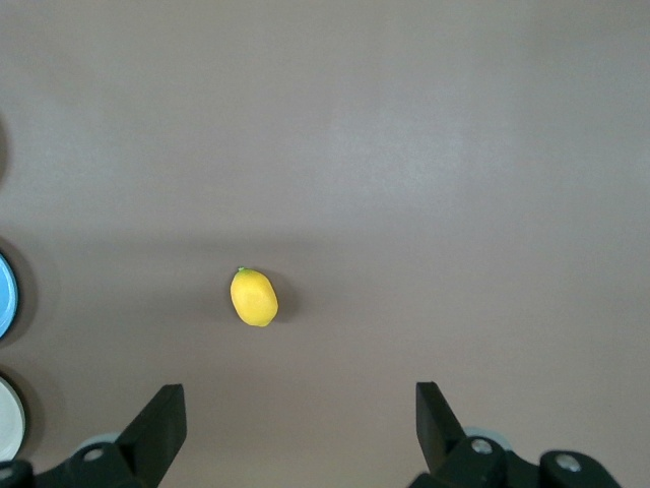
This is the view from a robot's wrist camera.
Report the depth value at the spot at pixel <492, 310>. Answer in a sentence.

The scene depth at the spot at pixel <492, 310> is 612 mm.

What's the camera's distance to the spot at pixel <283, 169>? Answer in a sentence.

The spot at pixel <283, 169> lies at roughly 589 mm from the camera.

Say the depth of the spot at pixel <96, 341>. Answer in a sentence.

In this image, the depth of the spot at pixel <96, 341> is roughly 627 mm.

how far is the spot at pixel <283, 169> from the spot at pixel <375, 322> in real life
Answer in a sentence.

The spot at pixel <283, 169> lies at a distance from the spot at pixel <375, 322> of about 275 mm.

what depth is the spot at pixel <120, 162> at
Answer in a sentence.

The distance between the lens and the spot at pixel <120, 162> is 590 mm.

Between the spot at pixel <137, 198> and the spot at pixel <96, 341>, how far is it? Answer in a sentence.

As the crow flies, the spot at pixel <96, 341> to the spot at pixel <137, 198> is 241 mm.

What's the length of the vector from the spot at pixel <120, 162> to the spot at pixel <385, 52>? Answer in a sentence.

distance from the spot at pixel <120, 162> to the spot at pixel <385, 52> is roughly 426 mm

